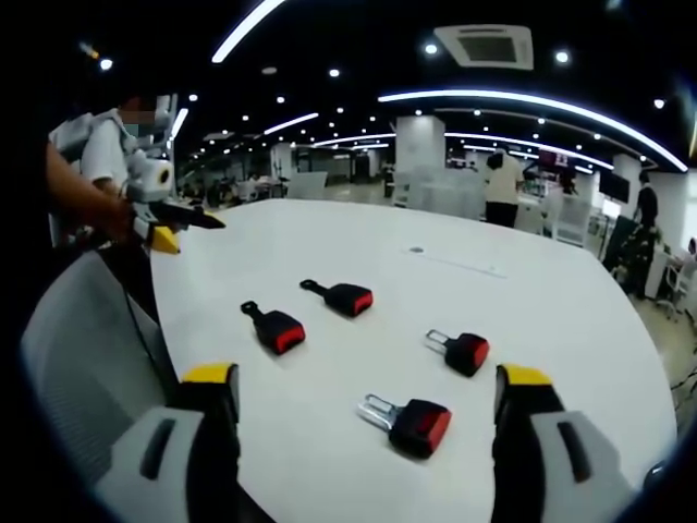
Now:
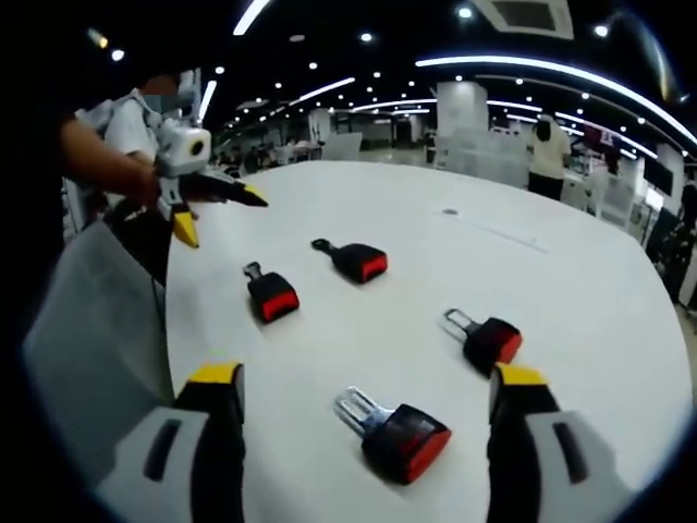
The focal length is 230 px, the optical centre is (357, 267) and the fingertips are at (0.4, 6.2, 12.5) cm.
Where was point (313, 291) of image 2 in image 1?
[312, 325]
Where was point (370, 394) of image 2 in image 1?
[383, 397]
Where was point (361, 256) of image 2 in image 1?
[351, 294]
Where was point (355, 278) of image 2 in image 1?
[347, 312]
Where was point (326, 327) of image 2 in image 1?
[332, 353]
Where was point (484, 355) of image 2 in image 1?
[462, 360]
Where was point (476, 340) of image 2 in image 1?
[454, 351]
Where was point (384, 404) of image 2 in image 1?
[397, 402]
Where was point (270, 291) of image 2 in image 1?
[279, 327]
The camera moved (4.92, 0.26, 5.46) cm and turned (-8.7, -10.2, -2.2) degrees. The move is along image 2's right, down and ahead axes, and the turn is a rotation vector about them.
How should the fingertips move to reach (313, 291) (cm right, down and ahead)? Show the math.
Same point in image 1: (312, 325)
Lens distortion: small
With the camera's turn undone = (312, 325) rotated by (8.7, 10.2, 2.2) degrees = (353, 287)
Parallax in x = 353 - 313 = 40 px
Pixels from centre = 353 - 357 = -4 px
Depth = (focal length × move right - pixels from centre × move ahead) / parallax = (230 × 4.92 - (-4) × 5.46) / 40 = (1131.6 - (-21.84)) / 40 = 1153.44 / 40 = 28.8 cm
Right of the camera = (x - centre x) × depth / focal length = (313 - 357) × 28.8 / 230 = -5.5 cm
Down from the camera = (y - centre y) × depth / focal length = (291 - 267) × 28.8 / 230 = 3.0 cm
Offset = (right, down, depth) - fingertips = (-5.5, 3.0, 28.8) - (0.4, 6.2, 12.5) = (-5.9, -3.2, 16.3) cm
Would closing now pinch that exact spot? no
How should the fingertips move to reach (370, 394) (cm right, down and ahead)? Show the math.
Same point in image 1: (383, 397)
Lens distortion: noticeable, but triangulation still works here
With the camera's turn undone = (383, 397) rotated by (8.7, 10.2, 2.2) degrees = (418, 359)
Parallax in x = 418 - 370 = 48 px
Pixels from centre = 418 - 357 = 61 px
Depth = (focal length × move right - pixels from centre × move ahead) / parallax = (230 × 4.92 - 61 × 5.46) / 48 = (1131.6 - 333.06) / 48 = 798.54 / 48 = 16.6 cm
Right of the camera ≈ 1.1 cm
Down from the camera ≈ 10.4 cm
Offset = (right, down, depth) - fingertips = (1.1, 10.4, 16.6) - (0.4, 6.2, 12.5) = (0.7, 4.2, 4.1) cm
Would closing now pinch that exact spot? no
